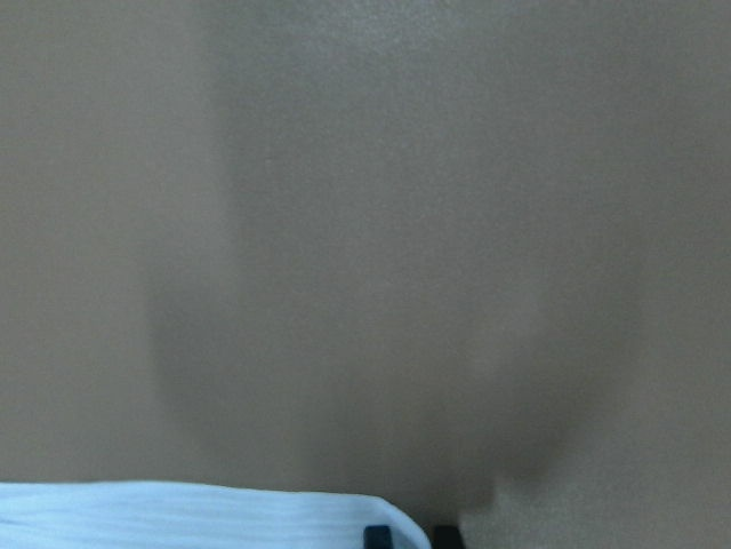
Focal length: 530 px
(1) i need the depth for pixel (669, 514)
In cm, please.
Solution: 15.1 cm
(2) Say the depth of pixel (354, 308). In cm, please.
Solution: 15.2 cm
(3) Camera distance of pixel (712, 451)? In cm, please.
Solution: 14.8 cm
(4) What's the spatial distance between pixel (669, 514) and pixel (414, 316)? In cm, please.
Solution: 9.3 cm
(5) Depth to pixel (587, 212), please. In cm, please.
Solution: 14.4 cm
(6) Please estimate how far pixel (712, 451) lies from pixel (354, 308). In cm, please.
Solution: 10.9 cm
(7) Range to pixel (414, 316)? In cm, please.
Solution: 15.1 cm
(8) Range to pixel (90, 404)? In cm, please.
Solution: 16.1 cm
